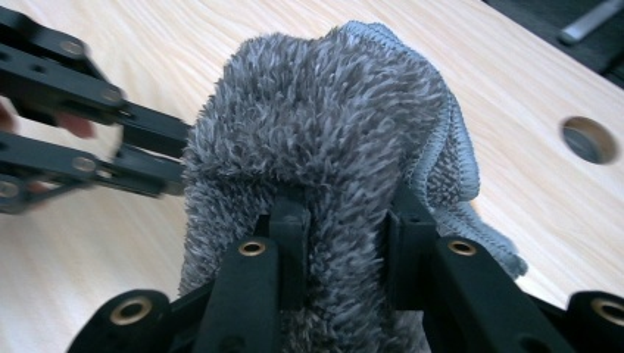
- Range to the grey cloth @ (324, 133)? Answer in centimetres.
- 8.0 centimetres
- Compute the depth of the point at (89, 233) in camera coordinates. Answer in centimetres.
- 20.7 centimetres
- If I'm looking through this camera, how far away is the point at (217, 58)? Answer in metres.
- 0.282 metres
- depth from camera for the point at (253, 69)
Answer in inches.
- 3.3 inches
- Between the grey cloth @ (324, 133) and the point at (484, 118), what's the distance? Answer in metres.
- 0.250 metres
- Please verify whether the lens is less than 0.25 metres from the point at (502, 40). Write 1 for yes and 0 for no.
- 0
